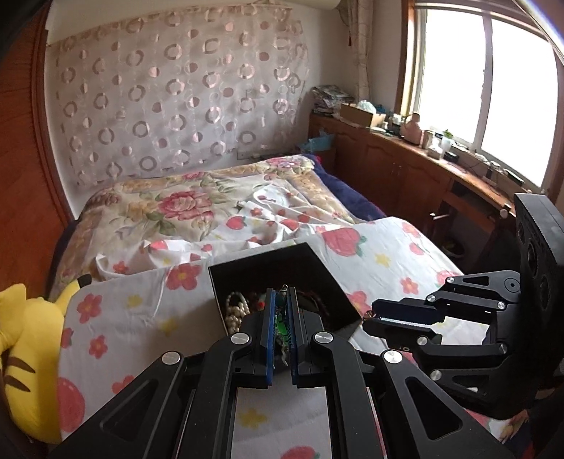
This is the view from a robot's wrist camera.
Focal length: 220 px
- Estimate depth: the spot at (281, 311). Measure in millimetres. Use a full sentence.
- The camera is separated from the spot at (281, 311) by 115 mm.
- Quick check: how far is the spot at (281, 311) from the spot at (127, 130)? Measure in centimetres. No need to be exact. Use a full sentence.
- The distance from the spot at (281, 311) to the spot at (127, 130) is 199 cm.
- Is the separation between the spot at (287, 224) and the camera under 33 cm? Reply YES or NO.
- NO.
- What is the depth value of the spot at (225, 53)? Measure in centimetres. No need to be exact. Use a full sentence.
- From where the picture was taken, the spot at (225, 53) is about 137 cm away.
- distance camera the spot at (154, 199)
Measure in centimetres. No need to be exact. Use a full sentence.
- Along the camera's viewing axis, the spot at (154, 199) is 97 cm out.
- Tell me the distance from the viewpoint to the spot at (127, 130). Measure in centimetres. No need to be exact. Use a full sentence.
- In camera coordinates, the spot at (127, 130) has a depth of 138 cm.
